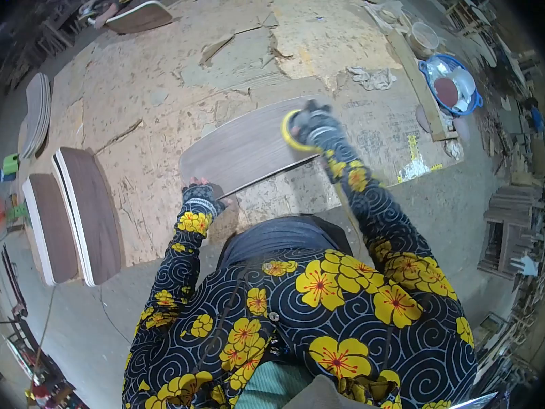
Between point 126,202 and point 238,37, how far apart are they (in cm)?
69.5

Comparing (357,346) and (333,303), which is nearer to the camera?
(357,346)

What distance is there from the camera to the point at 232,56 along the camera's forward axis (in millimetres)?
564

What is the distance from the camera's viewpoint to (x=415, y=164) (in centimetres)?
61.9

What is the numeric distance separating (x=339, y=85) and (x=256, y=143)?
35.8cm

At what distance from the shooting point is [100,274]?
1.581ft

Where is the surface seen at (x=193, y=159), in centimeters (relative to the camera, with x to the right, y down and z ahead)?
(-22.6, -13.2, 56.3)

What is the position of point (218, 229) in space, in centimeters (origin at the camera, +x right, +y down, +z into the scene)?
(-16.2, 7.6, 61.8)

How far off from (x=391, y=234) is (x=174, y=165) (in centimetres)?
60.4

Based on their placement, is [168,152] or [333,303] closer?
[333,303]

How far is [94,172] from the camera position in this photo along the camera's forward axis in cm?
53.9

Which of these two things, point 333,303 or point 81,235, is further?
point 81,235

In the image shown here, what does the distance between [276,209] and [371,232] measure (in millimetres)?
318

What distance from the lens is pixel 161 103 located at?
57.1 centimetres

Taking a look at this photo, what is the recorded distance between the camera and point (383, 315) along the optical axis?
172 mm

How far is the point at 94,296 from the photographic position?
4.484 feet

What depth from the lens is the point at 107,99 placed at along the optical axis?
0.543 m

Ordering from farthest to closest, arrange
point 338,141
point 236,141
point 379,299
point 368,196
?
point 236,141, point 338,141, point 368,196, point 379,299

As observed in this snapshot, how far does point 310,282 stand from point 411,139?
67.9cm

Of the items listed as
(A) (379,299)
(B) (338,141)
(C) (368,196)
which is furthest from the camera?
(B) (338,141)

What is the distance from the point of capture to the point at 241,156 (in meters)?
0.539

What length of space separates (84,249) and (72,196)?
0.548ft

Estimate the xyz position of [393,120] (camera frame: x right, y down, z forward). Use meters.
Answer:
(0.430, -0.300, 0.608)
